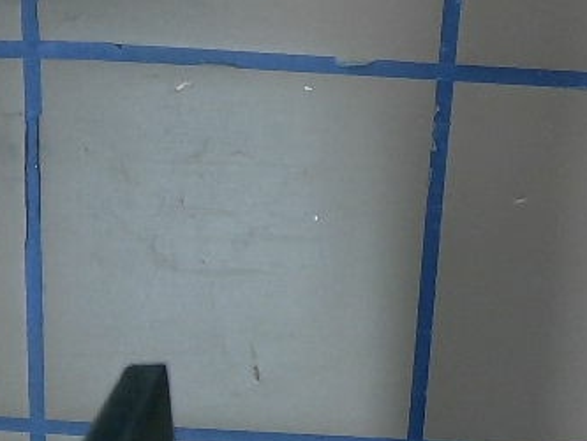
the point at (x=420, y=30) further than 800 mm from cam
Nope
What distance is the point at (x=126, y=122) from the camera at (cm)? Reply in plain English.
Seen from the camera, the point at (x=126, y=122) lies at a depth of 49.0 cm.
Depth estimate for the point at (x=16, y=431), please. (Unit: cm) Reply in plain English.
The range from the camera to the point at (x=16, y=431) is 53.6 cm.
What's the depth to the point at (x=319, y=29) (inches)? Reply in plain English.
The camera is separated from the point at (x=319, y=29) by 18.5 in.
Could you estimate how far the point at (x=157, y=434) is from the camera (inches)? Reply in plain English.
Seen from the camera, the point at (x=157, y=434) lies at a depth of 5.3 in.
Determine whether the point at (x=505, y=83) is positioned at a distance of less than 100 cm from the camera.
Yep
